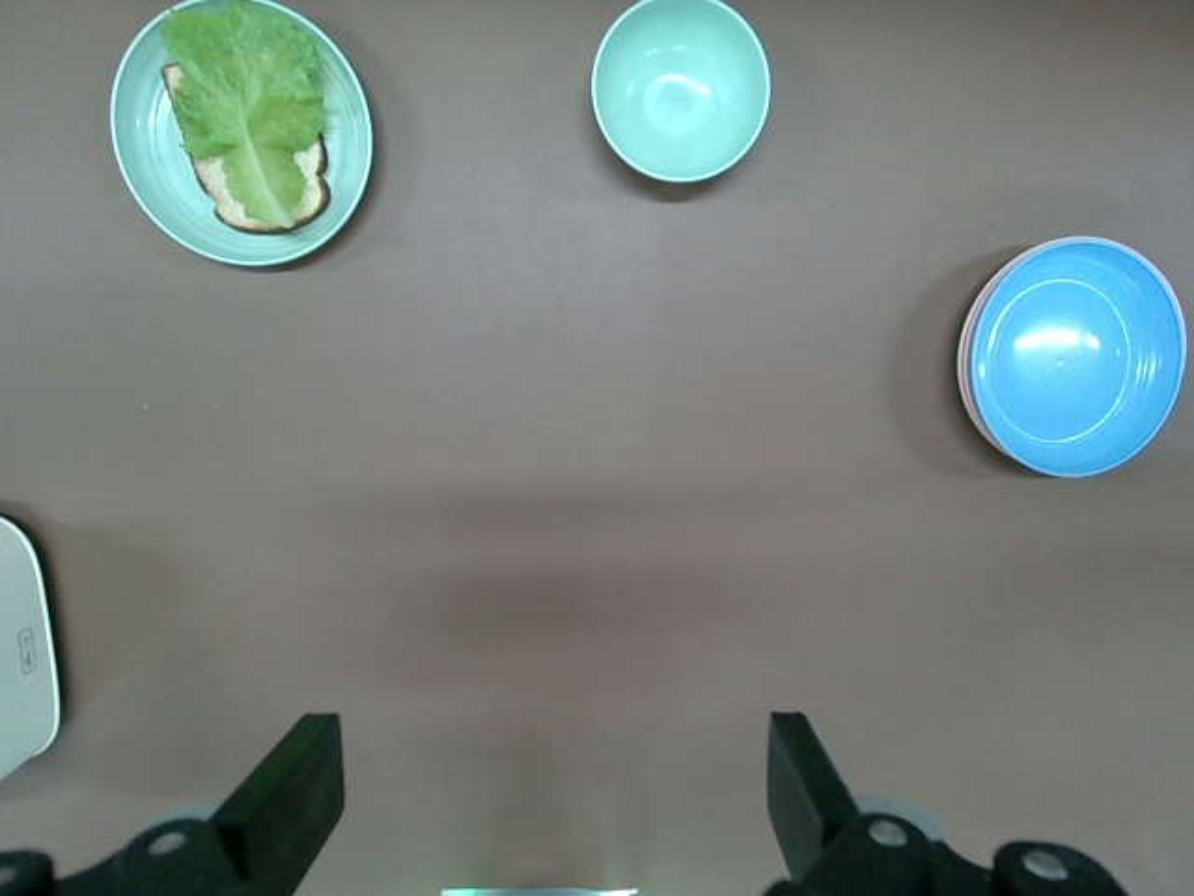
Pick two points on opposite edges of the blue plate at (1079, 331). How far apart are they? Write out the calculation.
Real size ~ 19.8 cm
Opposite edges: (1077, 238), (1077, 475)
Size in pixels = 475 - 238 = 237 px
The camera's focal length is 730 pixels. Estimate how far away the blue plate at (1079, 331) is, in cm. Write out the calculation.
Depth = focal length * real size / size in pixels = 730 * 19.8 / 237 = 61.0 cm
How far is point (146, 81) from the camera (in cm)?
56.1
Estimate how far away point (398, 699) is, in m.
0.670
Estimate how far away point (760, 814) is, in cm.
70.4
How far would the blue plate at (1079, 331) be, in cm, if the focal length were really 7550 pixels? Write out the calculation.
Depth = focal length * real size / size in pixels = 7550 * 19.8 / 237 = 630.8 cm
